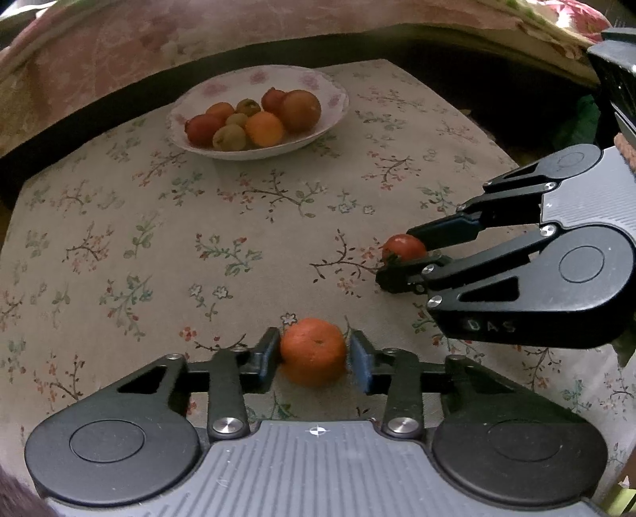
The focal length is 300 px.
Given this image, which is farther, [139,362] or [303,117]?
[303,117]

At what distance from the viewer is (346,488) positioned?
41mm

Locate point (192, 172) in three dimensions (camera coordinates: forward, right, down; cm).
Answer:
(24.2, -11.3, -8.7)

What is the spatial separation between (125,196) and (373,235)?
220 mm

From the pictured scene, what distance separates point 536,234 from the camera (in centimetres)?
9.7

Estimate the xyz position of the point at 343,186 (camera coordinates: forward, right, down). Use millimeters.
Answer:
(233, 21, -67)

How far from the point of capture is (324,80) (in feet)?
0.908

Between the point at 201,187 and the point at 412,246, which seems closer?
the point at 412,246

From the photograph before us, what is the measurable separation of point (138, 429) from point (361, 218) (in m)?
0.196

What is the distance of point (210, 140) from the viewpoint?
23.3cm

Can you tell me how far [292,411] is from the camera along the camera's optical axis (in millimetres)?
148

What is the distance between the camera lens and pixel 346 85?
32.8cm

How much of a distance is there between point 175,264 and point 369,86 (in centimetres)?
31.7

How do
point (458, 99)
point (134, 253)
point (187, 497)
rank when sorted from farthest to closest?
1. point (458, 99)
2. point (134, 253)
3. point (187, 497)

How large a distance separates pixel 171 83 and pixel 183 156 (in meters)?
0.132

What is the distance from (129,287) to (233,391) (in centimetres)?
15.4

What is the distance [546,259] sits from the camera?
0.084 m

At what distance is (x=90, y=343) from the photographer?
0.156 meters

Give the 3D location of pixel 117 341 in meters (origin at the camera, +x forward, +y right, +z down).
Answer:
(0.160, -0.132, 0.048)

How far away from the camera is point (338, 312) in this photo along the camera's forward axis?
0.179 meters

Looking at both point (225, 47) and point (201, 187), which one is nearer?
point (201, 187)

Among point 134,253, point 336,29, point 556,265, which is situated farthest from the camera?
point 336,29

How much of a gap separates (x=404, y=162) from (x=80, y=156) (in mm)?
377
